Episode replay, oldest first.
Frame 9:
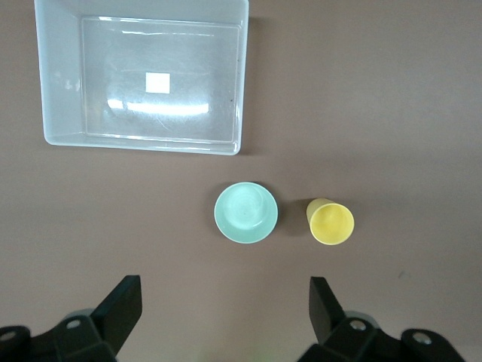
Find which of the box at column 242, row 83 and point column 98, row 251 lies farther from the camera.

Point column 98, row 251.

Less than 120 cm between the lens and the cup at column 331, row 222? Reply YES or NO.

YES.

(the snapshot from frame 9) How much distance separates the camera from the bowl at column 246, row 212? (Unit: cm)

59.0 cm.

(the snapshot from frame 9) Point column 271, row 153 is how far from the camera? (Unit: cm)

56.9 cm.

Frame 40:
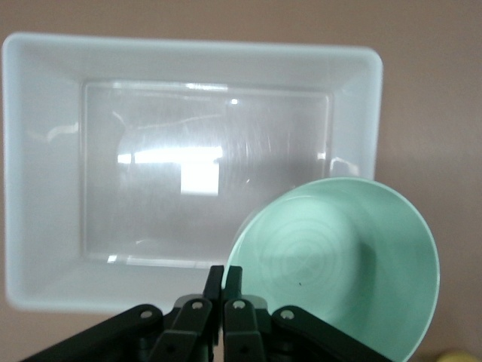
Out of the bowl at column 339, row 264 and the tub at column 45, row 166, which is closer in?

The bowl.

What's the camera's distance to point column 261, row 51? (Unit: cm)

24.8 cm.

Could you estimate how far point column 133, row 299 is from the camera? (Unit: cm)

27.7 cm.

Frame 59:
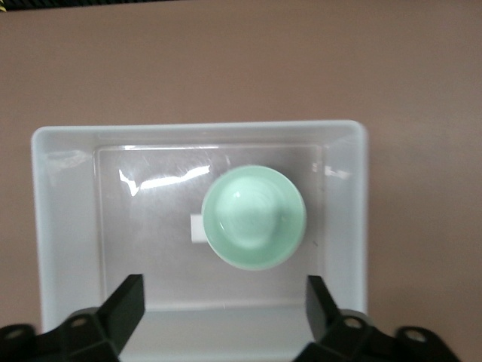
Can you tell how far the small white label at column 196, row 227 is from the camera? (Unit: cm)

37.8 cm.

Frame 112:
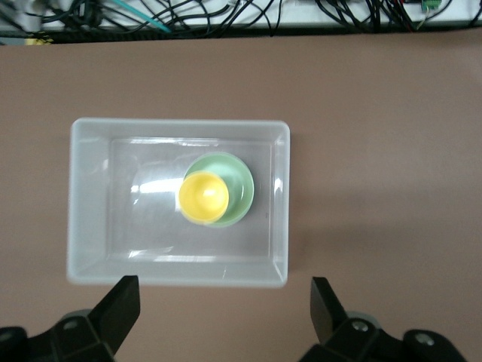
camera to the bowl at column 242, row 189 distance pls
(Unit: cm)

49.3 cm.

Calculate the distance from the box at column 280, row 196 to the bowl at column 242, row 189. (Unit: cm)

7.0 cm.

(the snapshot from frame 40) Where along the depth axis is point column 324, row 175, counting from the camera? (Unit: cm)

34.8 cm.

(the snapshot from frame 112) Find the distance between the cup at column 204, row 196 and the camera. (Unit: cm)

43.4 cm.

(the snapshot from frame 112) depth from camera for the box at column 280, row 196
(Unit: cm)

45.9 cm.

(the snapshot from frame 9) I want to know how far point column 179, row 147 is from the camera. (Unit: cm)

52.6 cm.

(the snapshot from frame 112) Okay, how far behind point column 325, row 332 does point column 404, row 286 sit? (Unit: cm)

40.6 cm.

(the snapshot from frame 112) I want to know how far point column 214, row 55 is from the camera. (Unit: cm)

53.1 cm.

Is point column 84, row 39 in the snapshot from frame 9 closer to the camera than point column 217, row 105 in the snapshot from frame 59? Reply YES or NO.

NO.

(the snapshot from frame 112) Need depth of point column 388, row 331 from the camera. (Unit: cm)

52.5 cm.

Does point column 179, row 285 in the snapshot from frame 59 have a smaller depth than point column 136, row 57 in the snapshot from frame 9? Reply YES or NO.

YES.

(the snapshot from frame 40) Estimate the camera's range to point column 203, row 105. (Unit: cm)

34.2 cm.

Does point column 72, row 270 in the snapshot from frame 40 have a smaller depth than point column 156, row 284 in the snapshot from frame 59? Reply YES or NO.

YES.

